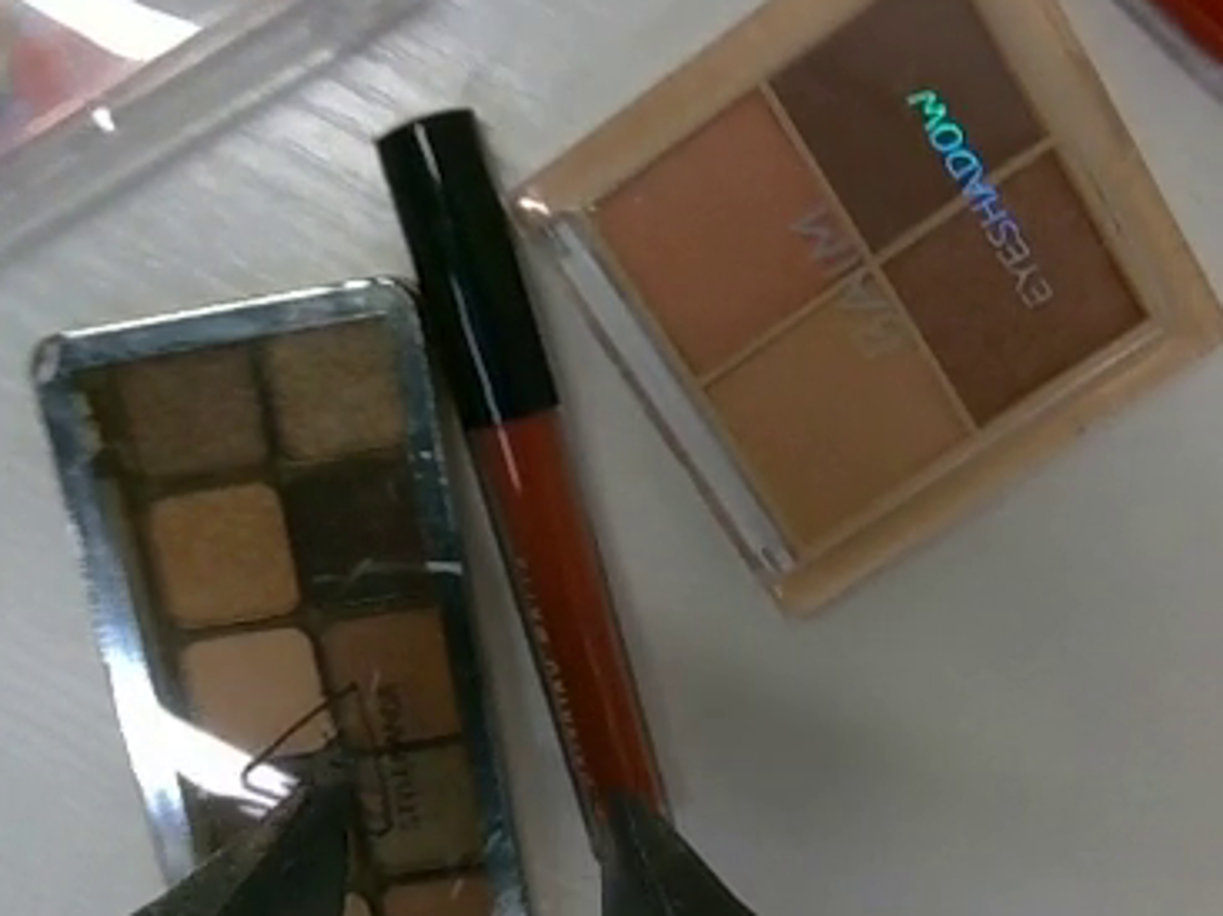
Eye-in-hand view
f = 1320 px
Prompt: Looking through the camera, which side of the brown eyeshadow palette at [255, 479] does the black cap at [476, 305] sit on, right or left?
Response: right

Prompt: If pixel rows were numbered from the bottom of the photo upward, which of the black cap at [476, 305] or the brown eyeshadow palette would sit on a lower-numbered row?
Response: the brown eyeshadow palette

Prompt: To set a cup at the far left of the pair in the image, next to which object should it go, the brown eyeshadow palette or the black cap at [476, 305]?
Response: the brown eyeshadow palette

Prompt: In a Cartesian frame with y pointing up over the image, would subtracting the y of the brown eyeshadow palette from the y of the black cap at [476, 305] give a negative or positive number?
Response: positive

